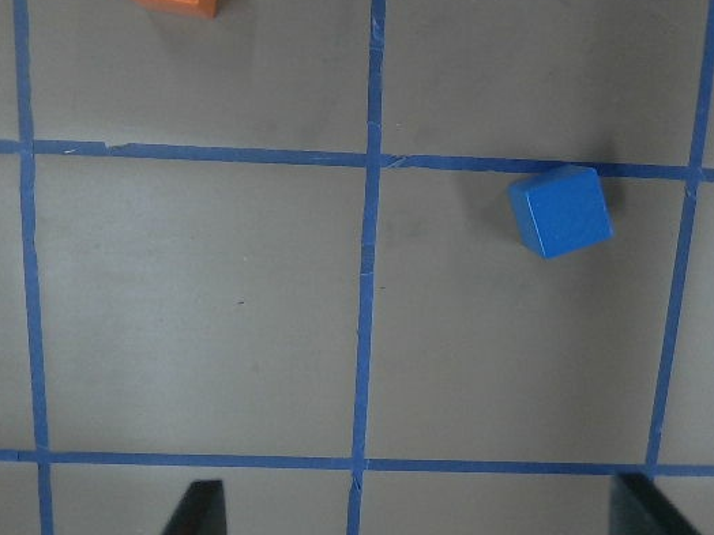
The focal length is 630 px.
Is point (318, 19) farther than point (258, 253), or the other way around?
point (258, 253)

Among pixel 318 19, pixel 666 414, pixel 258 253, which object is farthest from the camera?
pixel 666 414

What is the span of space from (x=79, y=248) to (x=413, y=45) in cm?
28.2

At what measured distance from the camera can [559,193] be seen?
41.2cm

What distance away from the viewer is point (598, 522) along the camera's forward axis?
0.521 m

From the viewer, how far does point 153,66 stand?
0.442m

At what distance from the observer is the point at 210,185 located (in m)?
0.459

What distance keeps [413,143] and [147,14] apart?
20.4 centimetres

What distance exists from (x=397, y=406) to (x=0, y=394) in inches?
11.96

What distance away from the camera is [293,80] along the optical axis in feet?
1.462

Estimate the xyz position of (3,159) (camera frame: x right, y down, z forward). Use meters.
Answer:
(-0.251, -0.077, 0.452)

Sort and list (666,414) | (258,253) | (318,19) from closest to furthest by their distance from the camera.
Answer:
1. (318,19)
2. (258,253)
3. (666,414)

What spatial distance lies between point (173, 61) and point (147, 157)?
69mm

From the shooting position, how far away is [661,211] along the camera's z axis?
46.9 centimetres

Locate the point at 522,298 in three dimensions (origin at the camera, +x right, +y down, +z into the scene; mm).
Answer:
(126, 24, 481)

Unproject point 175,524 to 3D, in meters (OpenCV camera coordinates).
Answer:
(-0.036, 0.051, 0.126)

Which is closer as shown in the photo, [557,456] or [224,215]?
[224,215]

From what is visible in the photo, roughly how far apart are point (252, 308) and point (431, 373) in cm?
14.6

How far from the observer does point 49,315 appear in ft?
1.562

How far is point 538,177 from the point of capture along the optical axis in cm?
44.8

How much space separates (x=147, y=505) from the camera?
0.509 m

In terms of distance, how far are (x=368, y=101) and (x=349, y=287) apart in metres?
0.137

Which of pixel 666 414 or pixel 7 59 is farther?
pixel 666 414
